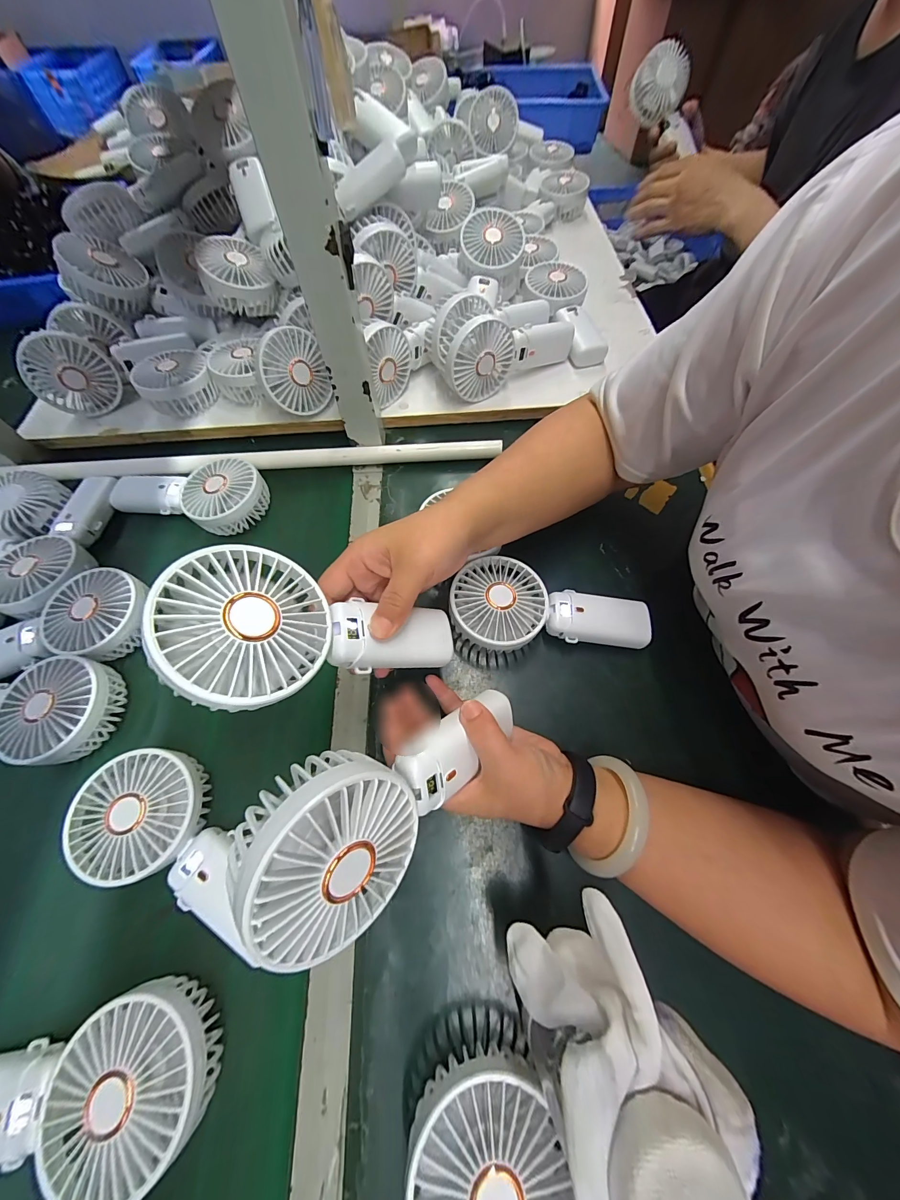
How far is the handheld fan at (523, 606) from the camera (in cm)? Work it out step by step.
Endpoints: (453, 632), (648, 608)
True span ~ 18.4 cm
Apparent span = sqrt((648 - 453)**2 + (632 - 608)**2) = 196 px
Focal length ~ 380 px
Distance from the camera = focal length * true span / apparent span = 380 * 18.4 / 196 = 35.7 cm
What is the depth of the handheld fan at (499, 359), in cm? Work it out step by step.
Endpoints: (446, 386), (572, 325)
True span ~ 17.4 cm
Apparent span = sqrt((572 - 446)**2 + (386 - 325)**2) = 140 px
Distance from the camera = focal length * true span / apparent span = 380 * 17.4 / 140 = 47.2 cm
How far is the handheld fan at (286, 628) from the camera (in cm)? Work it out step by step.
Endpoints: (156, 675), (440, 611)
True span ~ 18.4 cm
Apparent span = sqrt((440 - 156)**2 + (675 - 611)**2) = 291 px
Distance from the camera = focal length * true span / apparent span = 380 * 18.4 / 291 = 24.0 cm
